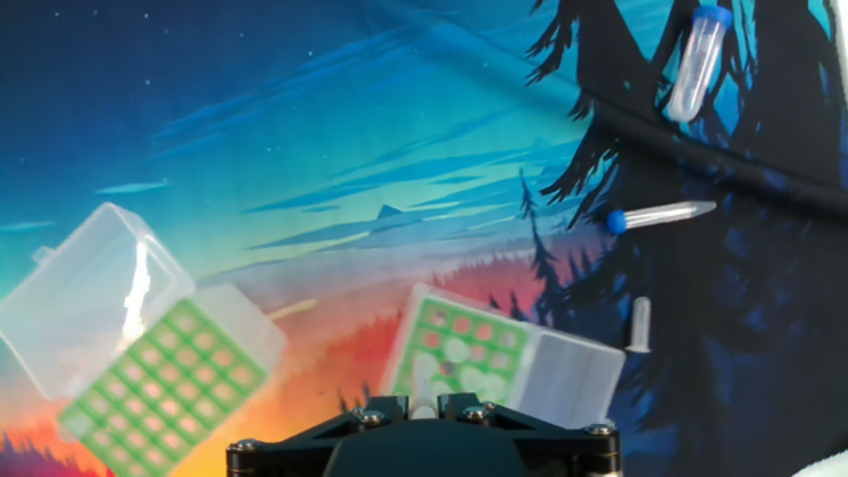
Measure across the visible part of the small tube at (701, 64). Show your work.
Physical span ≈ 3.0 cm
Opposite edges: (682, 59), (714, 68)
Span in pixels = sqrt((714 - 682)^2 + (68 - 59)^2) = 33 px
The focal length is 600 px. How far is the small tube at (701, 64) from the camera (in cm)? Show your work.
Depth = focal length * physical span / span in pixels = 600 * 3.0 / 33 = 54.5 cm
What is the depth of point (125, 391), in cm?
42.6
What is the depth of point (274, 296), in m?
0.56
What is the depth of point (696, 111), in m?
0.58
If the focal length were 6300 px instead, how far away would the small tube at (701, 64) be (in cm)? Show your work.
Depth = focal length * physical span / span in pixels = 6300 * 3.0 / 33 = 572.7 cm
